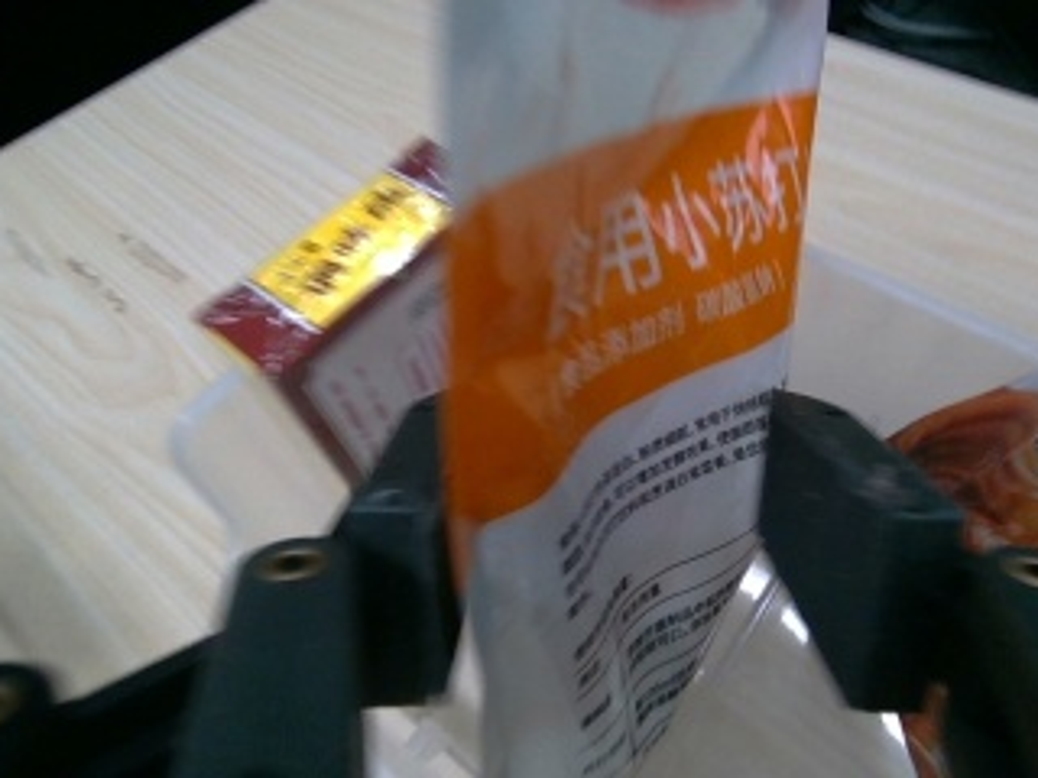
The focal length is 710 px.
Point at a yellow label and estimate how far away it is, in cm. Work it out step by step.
Location: (358, 247)
Edge pixels: (285, 303), (425, 192)
Span in pixels = √((425 - 285)² + (303 - 192)²) = 179 px
True span ≈ 3.5 cm
Depth = focal length · true span / span in pixels = 710 · 3.5 / 179 = 13.9 cm
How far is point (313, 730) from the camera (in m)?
0.048
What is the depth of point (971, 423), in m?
0.152
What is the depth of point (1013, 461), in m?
0.128
